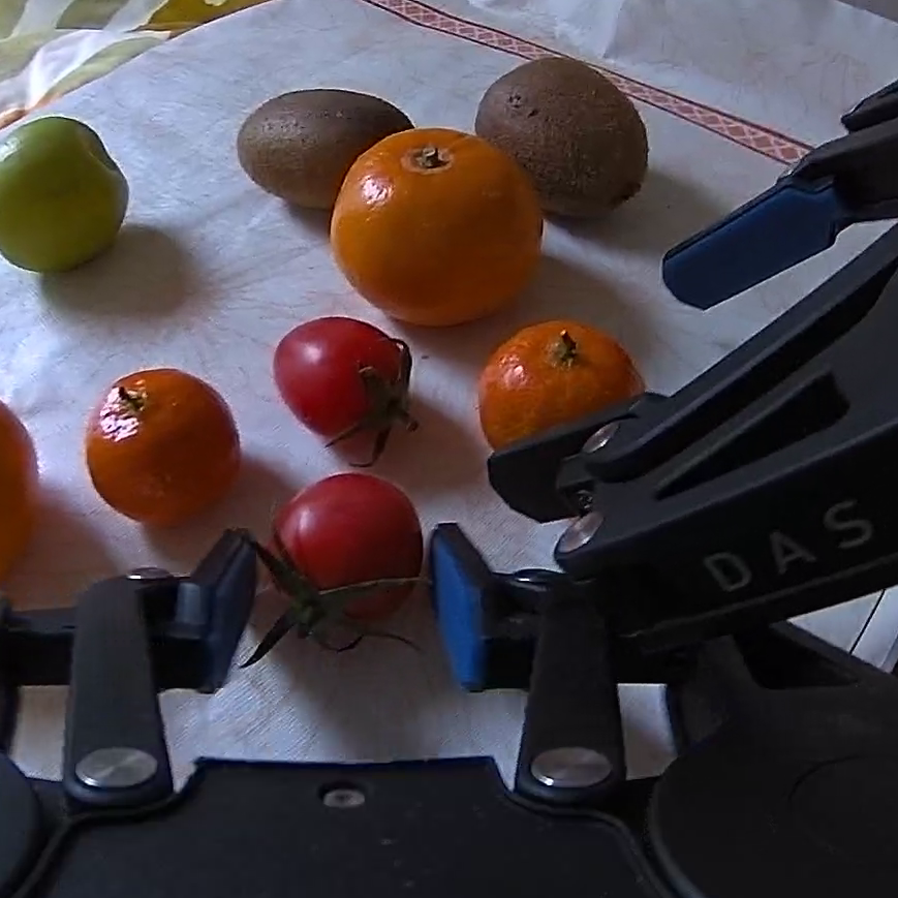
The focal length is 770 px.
If you nudge a selection box from the brown kiwi at (553,114) to the small red tomato at (341,375) on this image using arrow keys, do you press right or left? left
If the brown kiwi at (553,114) were turned to face the small red tomato at (341,375), would it be facing to the right or left in the photo? left
Suppose the gripper picks items starting from the bottom of the frame and working up. Which of the brown kiwi at (553,114) or the small red tomato at (341,375) does it pick second? the brown kiwi
